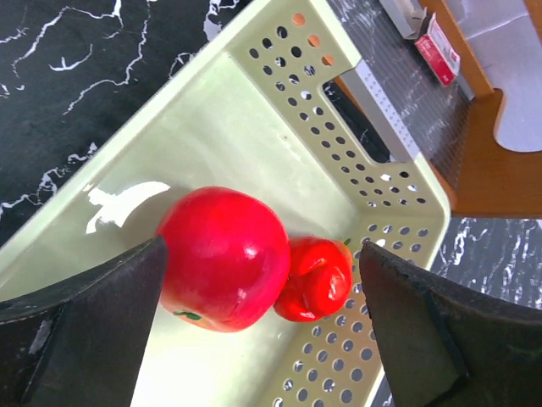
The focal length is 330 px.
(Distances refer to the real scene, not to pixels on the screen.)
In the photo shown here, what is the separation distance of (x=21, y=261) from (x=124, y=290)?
0.108m

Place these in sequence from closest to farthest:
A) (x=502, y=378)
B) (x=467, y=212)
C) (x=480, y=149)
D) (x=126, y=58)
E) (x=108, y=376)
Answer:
1. (x=502, y=378)
2. (x=108, y=376)
3. (x=126, y=58)
4. (x=467, y=212)
5. (x=480, y=149)

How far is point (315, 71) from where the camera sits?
8.52 inches

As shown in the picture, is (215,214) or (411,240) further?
(411,240)

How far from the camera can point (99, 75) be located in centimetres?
19.7

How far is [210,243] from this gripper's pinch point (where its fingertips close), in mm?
23

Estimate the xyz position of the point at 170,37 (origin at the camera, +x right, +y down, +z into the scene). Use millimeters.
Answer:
(-63, -112, 220)

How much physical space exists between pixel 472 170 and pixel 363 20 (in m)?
0.213

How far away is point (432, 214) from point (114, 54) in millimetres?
251

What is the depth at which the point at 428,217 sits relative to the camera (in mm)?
263

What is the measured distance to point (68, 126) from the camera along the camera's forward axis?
0.188 m

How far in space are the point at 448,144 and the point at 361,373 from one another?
30.7cm

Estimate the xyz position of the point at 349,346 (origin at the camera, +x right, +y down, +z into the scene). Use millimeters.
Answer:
(60, 100, 236)

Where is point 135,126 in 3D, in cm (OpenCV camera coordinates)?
(-5.0, -3.1, 12.9)

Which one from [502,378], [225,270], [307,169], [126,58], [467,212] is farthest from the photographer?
[467,212]

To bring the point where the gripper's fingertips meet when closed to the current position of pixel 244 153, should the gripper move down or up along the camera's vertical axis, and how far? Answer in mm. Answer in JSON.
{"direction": "up", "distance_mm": 58}

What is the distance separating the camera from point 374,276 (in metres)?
0.127

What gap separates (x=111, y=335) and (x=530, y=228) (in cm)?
68.0

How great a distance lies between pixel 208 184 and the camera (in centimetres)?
23.4

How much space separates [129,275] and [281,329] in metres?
0.185

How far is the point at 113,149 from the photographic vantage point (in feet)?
0.410

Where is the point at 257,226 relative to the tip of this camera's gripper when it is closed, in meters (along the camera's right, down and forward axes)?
(-0.002, -0.009, 0.012)

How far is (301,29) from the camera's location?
0.640ft

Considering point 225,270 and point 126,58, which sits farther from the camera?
point 126,58

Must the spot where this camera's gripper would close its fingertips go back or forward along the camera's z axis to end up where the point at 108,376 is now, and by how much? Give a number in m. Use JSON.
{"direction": "back", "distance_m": 0.053}

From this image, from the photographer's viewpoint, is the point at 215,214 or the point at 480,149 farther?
the point at 480,149

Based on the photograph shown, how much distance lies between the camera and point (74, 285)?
9.0 centimetres
